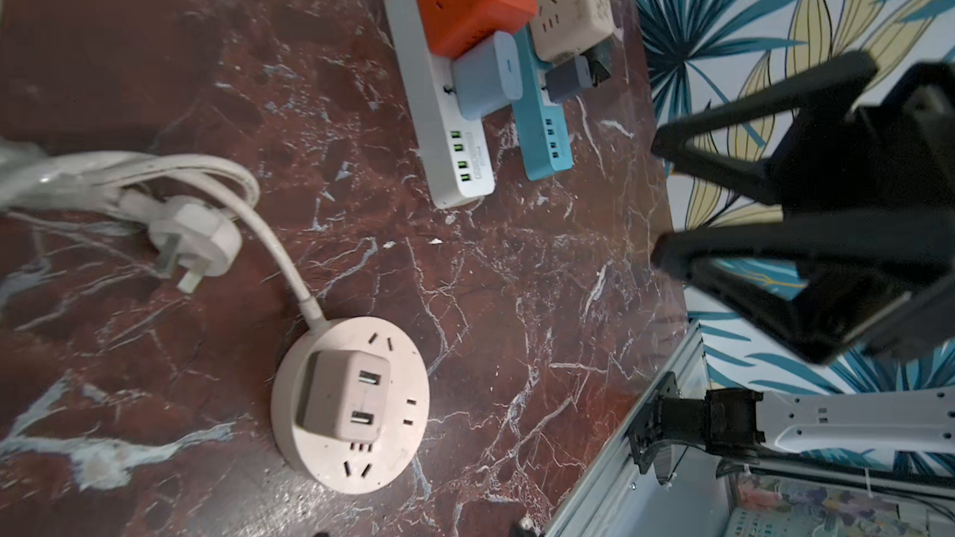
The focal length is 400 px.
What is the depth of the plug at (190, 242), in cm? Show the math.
True size ≈ 4.1 cm
Edge pixels: (163, 272), (219, 211)
Size in pixels = √((219 - 163)² + (272 - 211)²) = 83 px
Depth = focal length × true size / size in pixels = 400 × 4.1 / 83 = 19.8 cm
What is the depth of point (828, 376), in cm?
71.1
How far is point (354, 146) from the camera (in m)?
0.282
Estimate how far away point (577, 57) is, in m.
0.387
